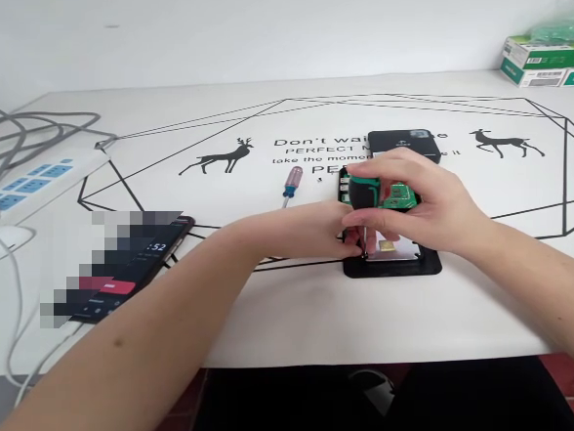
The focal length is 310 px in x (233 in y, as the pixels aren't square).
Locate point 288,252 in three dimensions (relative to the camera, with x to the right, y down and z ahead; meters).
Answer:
(0.004, 0.042, 0.288)

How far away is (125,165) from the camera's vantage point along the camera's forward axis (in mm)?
575

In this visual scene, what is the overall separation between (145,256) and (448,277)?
1.118 ft

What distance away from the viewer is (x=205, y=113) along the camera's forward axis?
68.3cm

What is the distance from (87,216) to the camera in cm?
53.7

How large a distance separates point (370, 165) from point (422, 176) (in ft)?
0.119

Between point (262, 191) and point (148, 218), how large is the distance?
14.8 cm

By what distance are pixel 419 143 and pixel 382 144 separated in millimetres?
60

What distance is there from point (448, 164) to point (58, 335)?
0.532 metres

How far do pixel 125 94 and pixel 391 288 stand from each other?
2.826 ft

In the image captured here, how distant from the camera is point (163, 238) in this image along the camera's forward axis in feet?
1.372

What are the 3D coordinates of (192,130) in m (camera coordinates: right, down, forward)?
(-0.182, -0.227, 0.638)

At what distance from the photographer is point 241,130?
0.607 metres

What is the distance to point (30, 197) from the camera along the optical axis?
0.516m

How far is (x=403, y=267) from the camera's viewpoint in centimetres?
32.9

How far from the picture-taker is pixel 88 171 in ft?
1.864

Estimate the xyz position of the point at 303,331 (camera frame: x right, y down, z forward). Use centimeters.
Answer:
(1.9, 14.2, 31.2)

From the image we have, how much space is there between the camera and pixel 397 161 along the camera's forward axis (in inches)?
7.53
